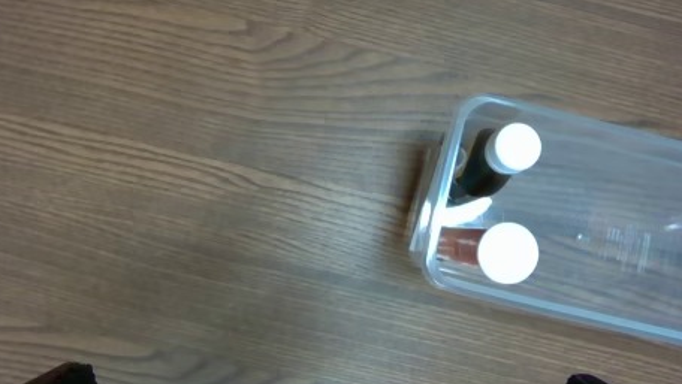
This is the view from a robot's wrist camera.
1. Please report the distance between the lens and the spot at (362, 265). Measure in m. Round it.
The distance from the camera to the spot at (362, 265) is 0.41 m.
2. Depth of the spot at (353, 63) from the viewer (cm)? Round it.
The spot at (353, 63) lies at roughly 42 cm from the camera.
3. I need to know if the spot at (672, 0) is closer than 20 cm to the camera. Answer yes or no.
No
